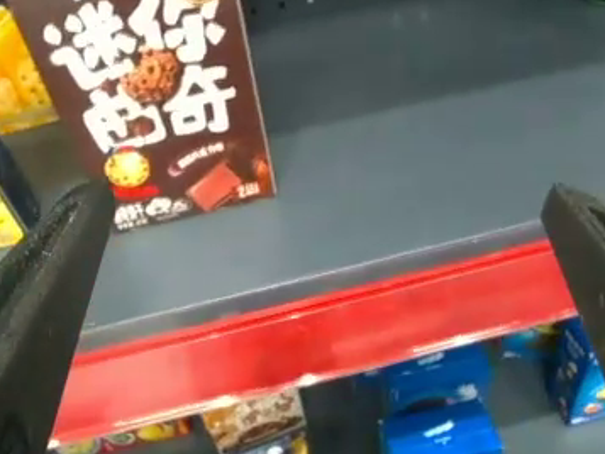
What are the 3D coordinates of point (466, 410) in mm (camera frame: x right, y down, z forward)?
(143, 160, 491)

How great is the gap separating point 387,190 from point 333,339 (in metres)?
0.086

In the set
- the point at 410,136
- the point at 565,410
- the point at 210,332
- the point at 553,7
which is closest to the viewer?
the point at 210,332

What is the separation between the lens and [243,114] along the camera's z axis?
259 mm

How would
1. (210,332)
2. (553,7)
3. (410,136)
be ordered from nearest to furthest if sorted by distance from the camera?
(210,332) < (410,136) < (553,7)

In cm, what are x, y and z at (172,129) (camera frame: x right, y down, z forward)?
(-5.9, -4.4, 25.3)

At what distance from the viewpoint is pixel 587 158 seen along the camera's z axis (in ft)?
0.975

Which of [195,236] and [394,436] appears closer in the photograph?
[195,236]

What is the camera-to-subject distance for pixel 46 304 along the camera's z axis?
0.282 feet

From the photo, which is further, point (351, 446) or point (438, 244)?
point (351, 446)

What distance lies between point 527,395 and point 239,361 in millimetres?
486

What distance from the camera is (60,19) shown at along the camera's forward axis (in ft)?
0.695

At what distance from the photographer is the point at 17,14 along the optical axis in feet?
0.681

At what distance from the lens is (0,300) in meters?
0.084

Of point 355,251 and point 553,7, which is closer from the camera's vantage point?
point 355,251

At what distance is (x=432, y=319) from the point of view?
260 millimetres

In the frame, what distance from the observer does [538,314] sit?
10.58 inches

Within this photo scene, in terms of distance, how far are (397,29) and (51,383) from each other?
39.8cm

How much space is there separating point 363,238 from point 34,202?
181mm

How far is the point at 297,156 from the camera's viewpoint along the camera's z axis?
0.322 meters

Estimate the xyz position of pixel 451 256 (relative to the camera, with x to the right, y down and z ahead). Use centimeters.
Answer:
(6.9, 1.4, 26.1)

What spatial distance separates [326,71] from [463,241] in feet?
0.601

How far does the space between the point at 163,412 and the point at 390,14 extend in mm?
349
